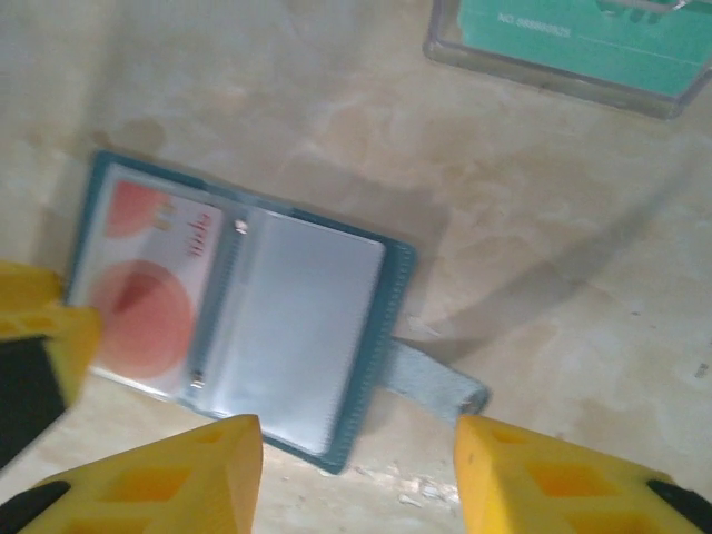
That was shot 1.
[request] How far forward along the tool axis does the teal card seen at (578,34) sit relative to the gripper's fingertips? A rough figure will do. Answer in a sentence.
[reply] Looking down the gripper's axis, the fingertips are behind the teal card seen at (578,34) by 11 cm.
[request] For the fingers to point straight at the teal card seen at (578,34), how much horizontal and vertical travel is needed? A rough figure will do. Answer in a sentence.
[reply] You point straight at the teal card seen at (578,34) after moving 8 cm to the right and 8 cm up.
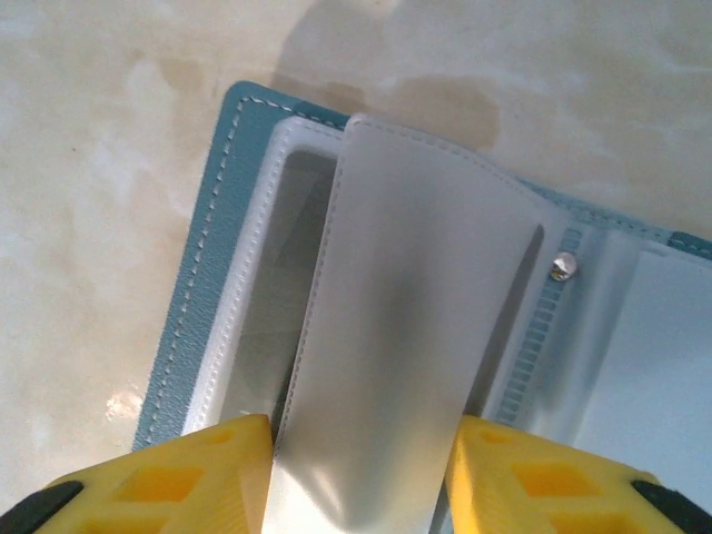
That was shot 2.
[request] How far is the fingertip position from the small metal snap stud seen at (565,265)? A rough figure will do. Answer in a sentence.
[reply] The gap from the gripper tips to the small metal snap stud seen at (565,265) is around 6 cm.
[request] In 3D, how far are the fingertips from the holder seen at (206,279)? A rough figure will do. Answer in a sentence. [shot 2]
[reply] The gap between the jaw tips and the holder seen at (206,279) is about 5 cm.
